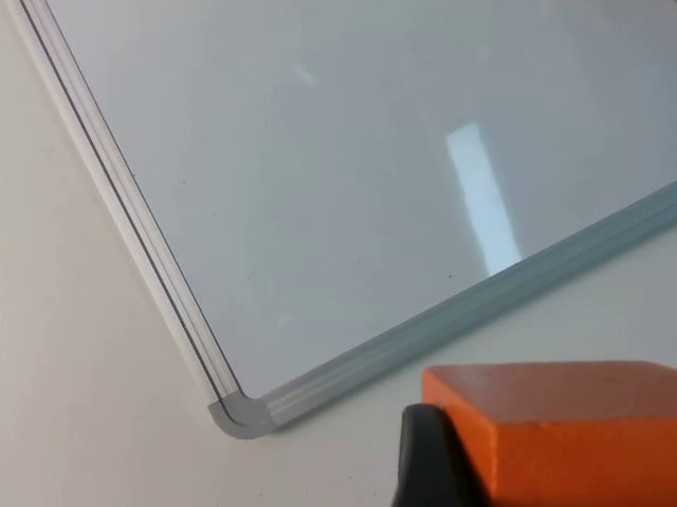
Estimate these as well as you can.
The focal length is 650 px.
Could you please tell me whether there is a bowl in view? No, there is no bowl in view.
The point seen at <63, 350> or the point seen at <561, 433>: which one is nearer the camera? The point seen at <561, 433>
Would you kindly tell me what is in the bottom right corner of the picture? An orange block-like object with a black part
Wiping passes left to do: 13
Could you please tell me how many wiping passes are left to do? 13 passes
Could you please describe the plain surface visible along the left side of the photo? A plain, pale off-white surface
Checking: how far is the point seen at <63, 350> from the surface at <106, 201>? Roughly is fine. Approx. 74 millimeters
